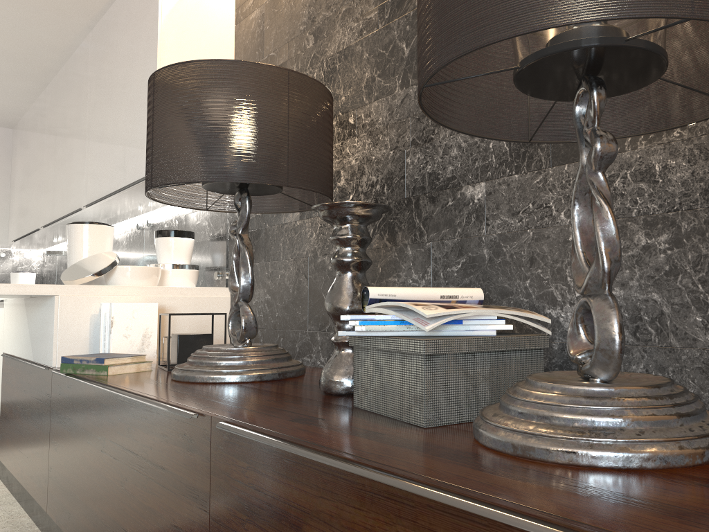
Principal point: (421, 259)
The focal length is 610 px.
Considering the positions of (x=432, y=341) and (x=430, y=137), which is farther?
(x=430, y=137)

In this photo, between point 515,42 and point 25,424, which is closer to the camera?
point 515,42

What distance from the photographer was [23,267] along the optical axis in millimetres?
5659

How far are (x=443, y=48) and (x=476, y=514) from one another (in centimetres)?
64

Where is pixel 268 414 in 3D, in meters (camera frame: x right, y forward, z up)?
(-0.31, 1.24, -0.32)

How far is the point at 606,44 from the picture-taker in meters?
0.93

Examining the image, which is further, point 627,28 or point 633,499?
point 627,28

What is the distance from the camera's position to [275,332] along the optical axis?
8.12 feet

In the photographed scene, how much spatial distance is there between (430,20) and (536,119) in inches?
18.4

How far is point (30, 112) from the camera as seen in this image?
15.7 ft

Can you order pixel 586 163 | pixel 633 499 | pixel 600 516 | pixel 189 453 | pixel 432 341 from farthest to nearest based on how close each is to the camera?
pixel 189 453 → pixel 432 341 → pixel 586 163 → pixel 633 499 → pixel 600 516

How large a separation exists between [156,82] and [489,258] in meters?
1.13

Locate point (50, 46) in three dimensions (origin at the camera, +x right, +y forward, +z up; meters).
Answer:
(-2.25, 3.70, 1.30)

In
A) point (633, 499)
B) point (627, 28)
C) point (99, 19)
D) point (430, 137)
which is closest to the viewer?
point (633, 499)

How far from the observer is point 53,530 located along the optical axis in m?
2.33

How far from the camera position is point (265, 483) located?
106 cm

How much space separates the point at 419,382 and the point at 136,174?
2191 millimetres

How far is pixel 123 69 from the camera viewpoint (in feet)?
9.84

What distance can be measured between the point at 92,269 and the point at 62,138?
6.19 ft

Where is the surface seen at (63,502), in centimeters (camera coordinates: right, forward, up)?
(-123, 208, -83)

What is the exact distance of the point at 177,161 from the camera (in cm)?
175

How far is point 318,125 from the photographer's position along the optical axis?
6.28ft

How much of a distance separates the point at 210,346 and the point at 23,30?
8.89ft
